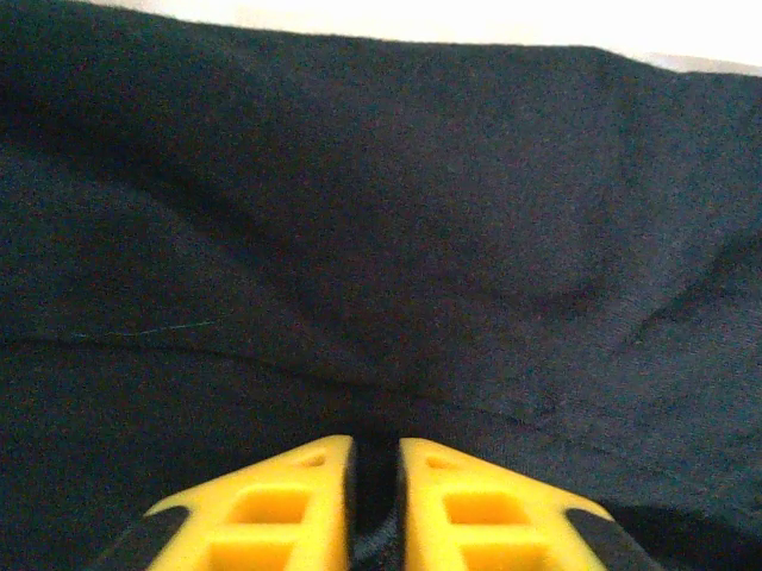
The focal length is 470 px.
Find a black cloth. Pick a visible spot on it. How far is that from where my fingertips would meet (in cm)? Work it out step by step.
Where the fingertips would meet: pixel (377, 460), depth ≈ 9.4 cm
Black cloth: pixel (279, 240), depth ≈ 8.4 cm
Ahead = object depth − fingertip depth = 8.4 − 9.4 = -1.0 cm
Right of the fingertips ≈ -1.8 cm
Down from the fingertips ≈ -4.3 cm
Straight-line distance = √(ahead² + right² + down²) = √((-1.0)² + (-1.8)² + (-4.3)²) = 4.8 cm
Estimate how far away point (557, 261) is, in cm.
9.6
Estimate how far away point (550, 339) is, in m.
0.096
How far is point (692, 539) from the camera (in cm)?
10.6
